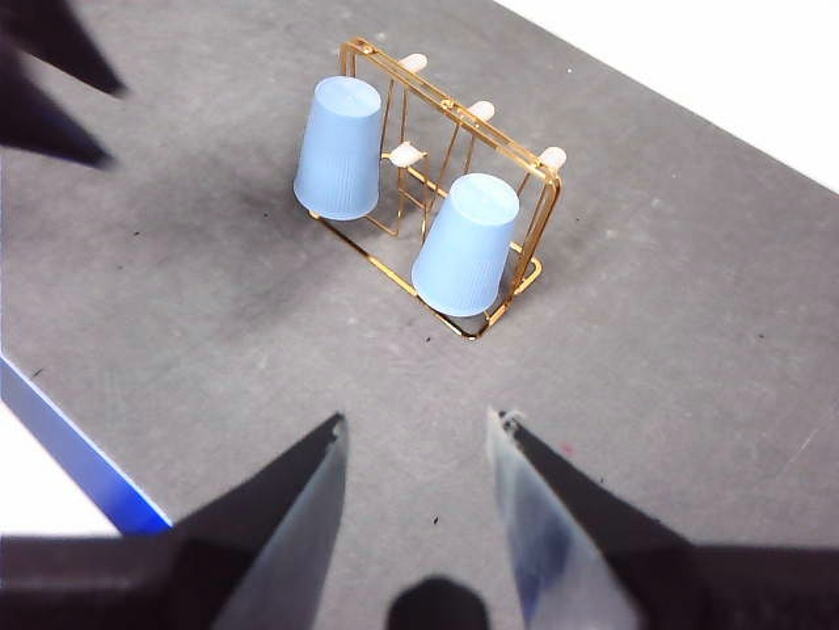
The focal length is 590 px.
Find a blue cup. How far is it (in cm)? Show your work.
Position in the image: (336, 183)
Edges: (335, 218), (340, 76)
Apparent span = √((340 - 335)² + (218 - 76)²) = 142 px
Actual span ≈ 12.2 cm
Distance from the camera = focal length × actual span / apparent span = 590 × 12.2 / 142 = 50.7 cm
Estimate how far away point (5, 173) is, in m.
0.58
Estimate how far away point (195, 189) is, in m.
0.61
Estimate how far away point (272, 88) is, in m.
0.70
